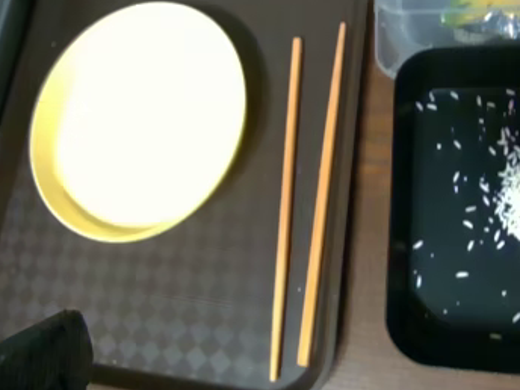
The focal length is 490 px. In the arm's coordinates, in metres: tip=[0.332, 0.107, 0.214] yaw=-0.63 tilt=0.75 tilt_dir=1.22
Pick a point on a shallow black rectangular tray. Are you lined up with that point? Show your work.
Shallow black rectangular tray: at (448, 310)
Spot straight below the gripper: (414, 336)
Offset right in the picture ~ 0.020 m
Offset up in the picture ~ 0.015 m
Picture right, in the arm's axes = (cos(yaw), sin(yaw)) = (cos(-0.63), sin(-0.63)) = (0.808, -0.589)
Picture up, in the arm's axes = (-sin(yaw), cos(yaw)) = (0.589, 0.808)
Move = offset right * picture right + offset up * picture up = 0.020 * (0.808, -0.589) + 0.015 * (0.589, 0.808) = (0.025, 0.000) m
Goal = tip + move = (0.332, 0.107) + (0.025, 0.000) = (0.357, 0.107) m
Length of the move = sqrt(0.025**2 + 0.000**2) = 0.025 m
Lined up (within 0.02 m)? 0.025 >= 0.02, so no
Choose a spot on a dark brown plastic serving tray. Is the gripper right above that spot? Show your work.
Dark brown plastic serving tray: at (170, 294)
Spot straight below the gripper: (414, 336)
Offset right in the picture ~ -0.169 m
Offset up in the picture ~ 0.025 m
Picture right, in the arm's axes = (cos(yaw), sin(yaw)) = (cos(-0.63), sin(-0.63)) = (0.808, -0.589)
Picture up, in the arm's axes = (-sin(yaw), cos(yaw)) = (0.589, 0.808)
Move = offset right * picture right + offset up * picture up = -0.169 * (0.808, -0.589) + 0.025 * (0.589, 0.808) = (-0.122, 0.120) m
Goal = tip + move = (0.332, 0.107) + (-0.122, 0.120) = (0.210, 0.227) m
Length of the move = sqrt((-0.122)**2 + 0.120**2) = 0.171 m
Lined up (within 0.02 m)? 0.171 >= 0.02, so no
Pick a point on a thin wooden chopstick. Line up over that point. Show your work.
Thin wooden chopstick: at (315, 269)
Spot straight below the gripper: (414, 336)
Offset right in the picture ~ -0.062 m
Offset up in the picture ~ 0.040 m
Picture right, in the arm's axes = (cos(yaw), sin(yaw)) = (cos(-0.63), sin(-0.63)) = (0.808, -0.589)
Picture up, in the arm's axes = (-sin(yaw), cos(yaw)) = (0.589, 0.808)
Move = offset right * picture right + offset up * picture up = -0.062 * (0.808, -0.589) + 0.040 * (0.589, 0.808) = (-0.027, 0.069) m
Goal = tip + move = (0.332, 0.107) + (-0.027, 0.069) = (0.305, 0.176) m
Length of the move = sqrt((-0.027)**2 + 0.069**2) = 0.074 m
Already lined up (within 0.02 m)? 0.074 >= 0.02, so no
